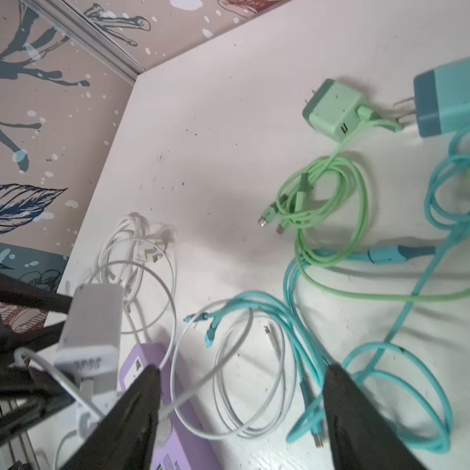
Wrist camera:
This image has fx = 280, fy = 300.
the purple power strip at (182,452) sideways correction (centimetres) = left by 5.0
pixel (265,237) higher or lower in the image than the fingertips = higher
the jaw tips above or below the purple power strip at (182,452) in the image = above
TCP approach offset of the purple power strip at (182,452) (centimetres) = 6.6
